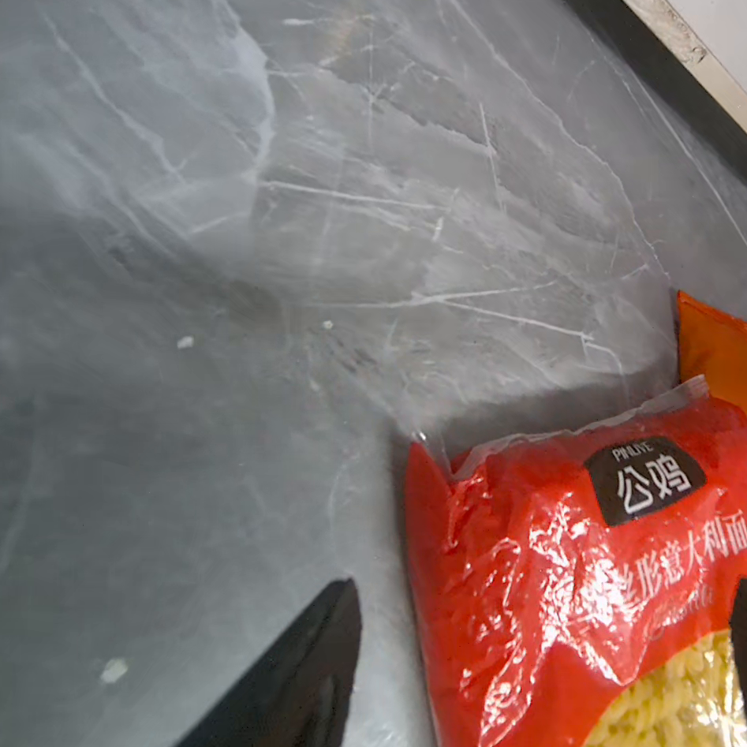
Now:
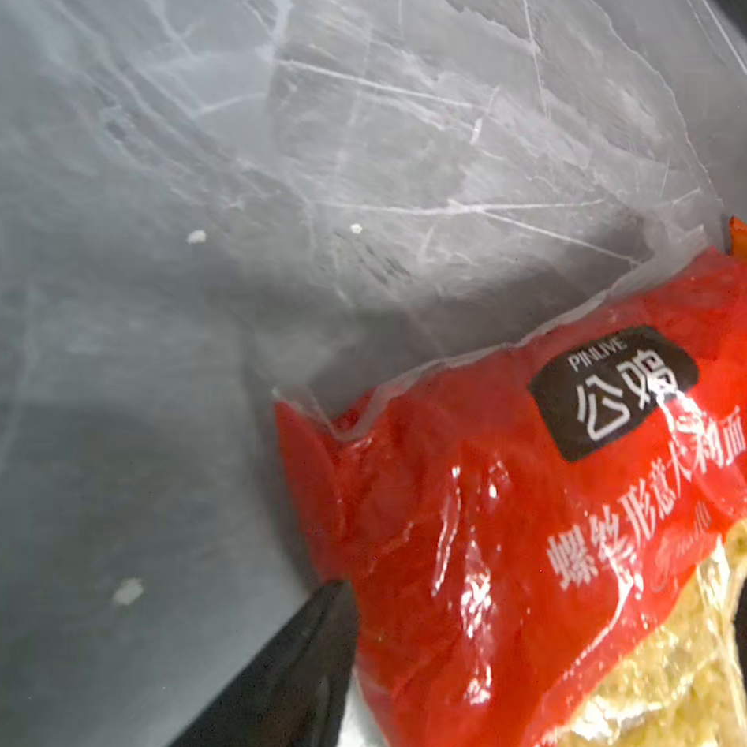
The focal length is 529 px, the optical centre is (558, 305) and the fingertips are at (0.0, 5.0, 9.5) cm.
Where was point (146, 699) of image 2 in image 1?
out of view
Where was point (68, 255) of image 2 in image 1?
[72, 366]
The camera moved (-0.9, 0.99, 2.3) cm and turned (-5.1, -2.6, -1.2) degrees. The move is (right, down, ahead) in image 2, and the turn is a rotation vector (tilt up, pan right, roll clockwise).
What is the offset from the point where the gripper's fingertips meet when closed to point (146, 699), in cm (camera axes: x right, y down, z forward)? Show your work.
Same point in image 1: out of view, so can't triangulate
Depth by eye ≈ 10.8 cm
Right of the camera ≈ -8.4 cm
Down from the camera ≈ 7.6 cm
Offset = (right, down, depth) − fingertips = (-8.4, 7.6, 10.8) − (0.0, 5.0, 9.5) = (-8.4, 2.6, 1.3) cm
Between the fingers? no
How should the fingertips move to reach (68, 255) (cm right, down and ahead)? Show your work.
Same point in image 1: (72, 366)
Lens distortion: small, but non-square pixels can throw off triangulation
Depth by eye ≈ 11.3 cm
Right of the camera = (x − centre x) × depth / focal length = (68 − 558) × 11.3 / 529 = -10.5 cm
Down from the camera = (y − centre y) × depth / focal length = (255 − 305) × 11.3 / 529 = -1.1 cm
Offset = (right, down, depth) − fingertips = (-10.5, -1.1, 11.3) − (0.0, 5.0, 9.5) = (-10.5, -6.1, 1.8) cm
Between the fingers? no
